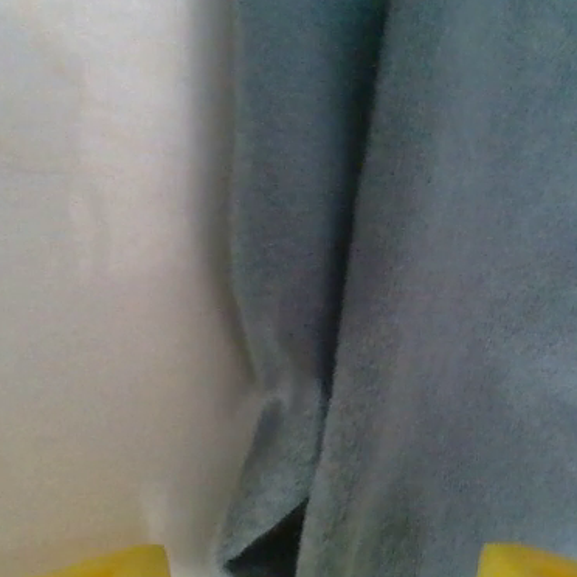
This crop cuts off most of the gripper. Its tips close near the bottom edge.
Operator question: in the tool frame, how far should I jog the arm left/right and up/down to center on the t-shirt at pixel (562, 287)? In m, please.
Shift 0.048 m to the right and 0.030 m up.

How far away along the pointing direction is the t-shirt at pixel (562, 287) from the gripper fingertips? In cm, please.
4.7 cm along the approach axis.

